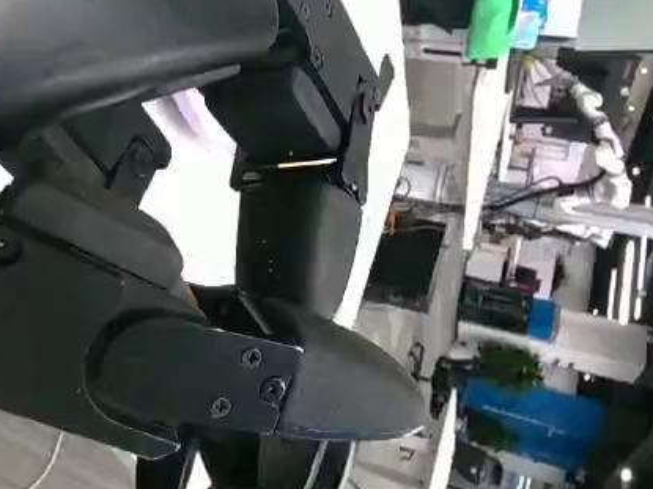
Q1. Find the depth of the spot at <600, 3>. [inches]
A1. Approx. 54.9 inches.

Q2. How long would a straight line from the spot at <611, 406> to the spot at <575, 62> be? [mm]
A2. Approx. 3313 millimetres.

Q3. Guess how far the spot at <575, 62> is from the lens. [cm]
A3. Approx. 256.4 centimetres.

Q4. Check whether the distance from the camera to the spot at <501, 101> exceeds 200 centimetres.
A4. No.

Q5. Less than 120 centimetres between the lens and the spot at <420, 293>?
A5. No.

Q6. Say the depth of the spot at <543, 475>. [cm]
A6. Approx. 497.1 centimetres.

